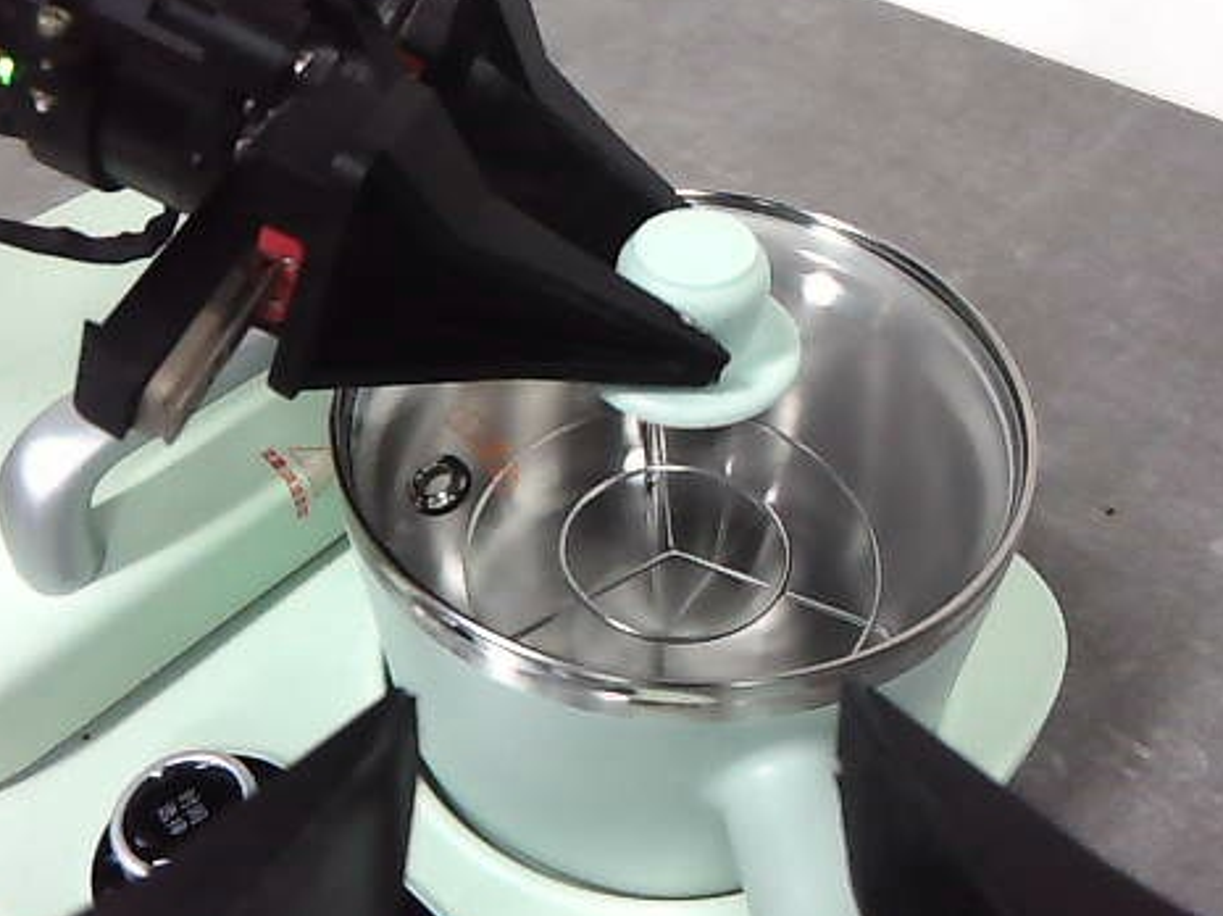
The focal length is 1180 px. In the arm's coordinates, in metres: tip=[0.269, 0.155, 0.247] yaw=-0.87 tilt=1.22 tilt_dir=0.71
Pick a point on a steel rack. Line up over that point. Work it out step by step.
Steel rack: pixel (687, 548)
Where the gripper would land: below the picture
Gap right in the picture ~ 0.012 m
Gap up in the picture ~ 0.131 m
Picture right, in the arm's axes = (cos(yaw), sin(yaw)) = (cos(-0.87), sin(-0.87)) = (0.645, -0.764)
Picture up, in the arm's axes = (-sin(yaw), cos(yaw)) = (0.764, 0.645)
Move = gap right * picture right + gap up * picture up = 0.012 * (0.645, -0.764) + 0.131 * (0.764, 0.645) = (0.108, 0.075) m
Target = tip + move = (0.269, 0.155) + (0.108, 0.075) = (0.377, 0.230) m
Distance to move = sqrt(0.108**2 + 0.075**2) = 0.131 m
Lined up before moving (within 0.02 m)? 0.131 >= 0.02, so no
